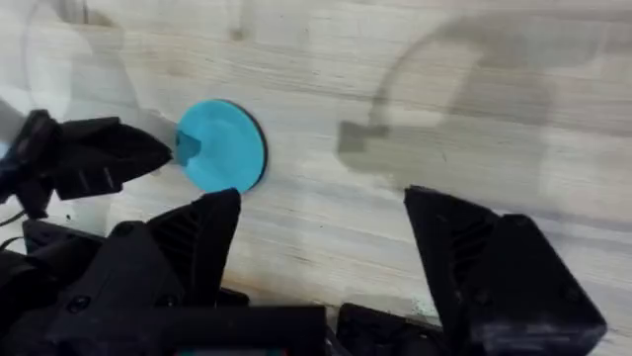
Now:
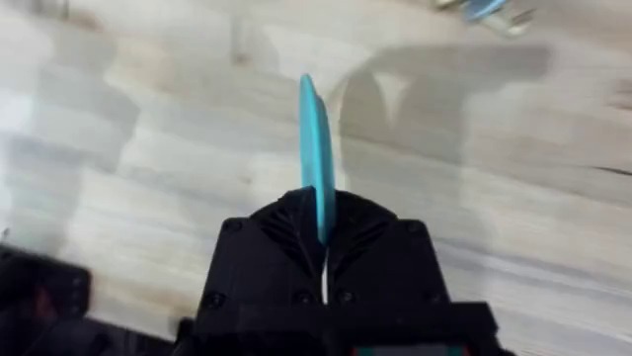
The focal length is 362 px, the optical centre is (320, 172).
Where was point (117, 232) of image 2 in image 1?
[152, 214]
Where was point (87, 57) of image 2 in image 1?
[108, 54]
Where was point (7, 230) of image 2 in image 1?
[67, 218]
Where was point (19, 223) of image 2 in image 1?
[75, 211]
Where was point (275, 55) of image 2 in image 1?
[269, 26]
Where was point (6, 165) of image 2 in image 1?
hidden
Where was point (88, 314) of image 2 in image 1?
hidden
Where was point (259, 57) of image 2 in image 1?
[255, 31]
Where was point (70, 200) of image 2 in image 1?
hidden
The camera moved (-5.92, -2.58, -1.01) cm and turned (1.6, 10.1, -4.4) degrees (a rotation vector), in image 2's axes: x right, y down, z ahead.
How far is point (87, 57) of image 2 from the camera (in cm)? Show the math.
In image 1: (108, 54)
Lens distortion: small
Without the rotation = (108, 54) rotated by (-1.6, -10.1, 4.4) degrees = (25, 30)
Disparity in x = 25 - 87 = -62 px
Pixels from centre = 25 - 320 = -295 px
Depth = (focal length * move right - pixels from centre * move ahead) / disparity = (362 * (-5.92) - (-295) * (-1.01)) / (-62) = (-2143.04 - 297.95) / (-62) = -2440.99 / (-62) = 39.4 cm
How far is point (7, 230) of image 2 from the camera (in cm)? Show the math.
In image 1: (67, 218)
Lens distortion: small
Without the rotation = (67, 218) rotated by (-1.6, -10.1, 4.4) degrees = (-48, 211)
Disparity in x = -48 - 7 = -55 px
Pixels from centre = -48 - 320 = -368 px
Depth = (focal length * move right - pixels from centre * move ahead) / disparity = (362 * (-5.92) - (-368) * (-1.01)) / (-55) = (-2143.04 - 371.68) / (-55) = -2514.72 / (-55) = 45.7 cm
